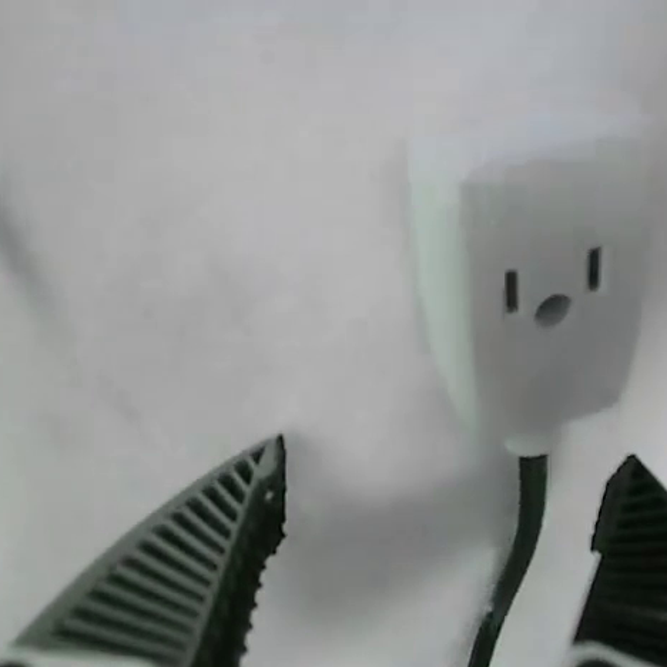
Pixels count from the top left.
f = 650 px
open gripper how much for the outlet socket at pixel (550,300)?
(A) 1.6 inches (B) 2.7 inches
(A)
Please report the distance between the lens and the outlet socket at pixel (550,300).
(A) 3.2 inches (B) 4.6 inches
(B)
